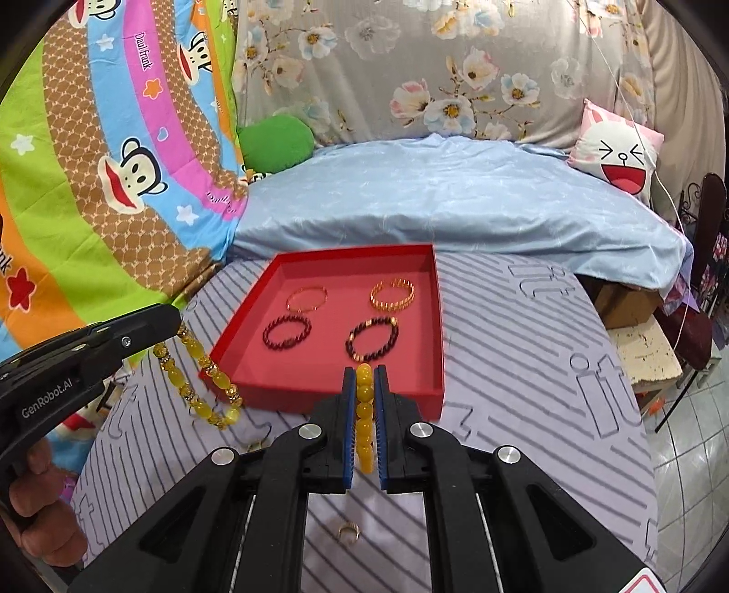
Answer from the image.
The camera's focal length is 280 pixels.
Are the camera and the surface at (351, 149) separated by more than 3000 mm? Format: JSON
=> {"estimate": false}
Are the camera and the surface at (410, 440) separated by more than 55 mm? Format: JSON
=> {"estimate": true}
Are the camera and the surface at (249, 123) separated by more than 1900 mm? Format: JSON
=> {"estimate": false}
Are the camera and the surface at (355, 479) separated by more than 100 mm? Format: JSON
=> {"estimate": true}
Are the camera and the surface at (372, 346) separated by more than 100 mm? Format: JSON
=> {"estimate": true}
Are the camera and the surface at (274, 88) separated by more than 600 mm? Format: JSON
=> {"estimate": true}
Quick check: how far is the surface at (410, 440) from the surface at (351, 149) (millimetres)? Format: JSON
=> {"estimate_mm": 1227}
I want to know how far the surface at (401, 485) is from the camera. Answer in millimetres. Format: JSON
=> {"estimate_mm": 65}
